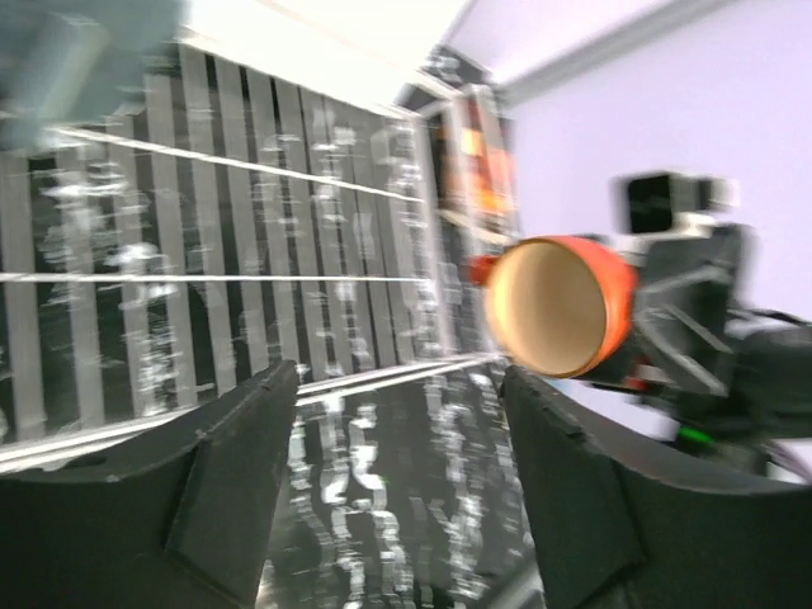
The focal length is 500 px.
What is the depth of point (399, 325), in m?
0.523
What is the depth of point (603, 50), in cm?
73.9
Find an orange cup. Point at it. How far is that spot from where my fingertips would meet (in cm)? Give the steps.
Where the fingertips would meet: pixel (401, 373), depth ≈ 14.9 cm
Orange cup: pixel (560, 292), depth ≈ 22.3 cm
Forward = object depth − fingertip depth = 22.3 − 14.9 = 7.4 cm
Right of the fingertips ≈ 7.0 cm
Down from the fingertips ≈ -2.7 cm
Total distance = √(forward² + right² + down²) = √(7.4² + 7.0² + (-2.7)²) = 10.5 cm
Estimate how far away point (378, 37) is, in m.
0.452
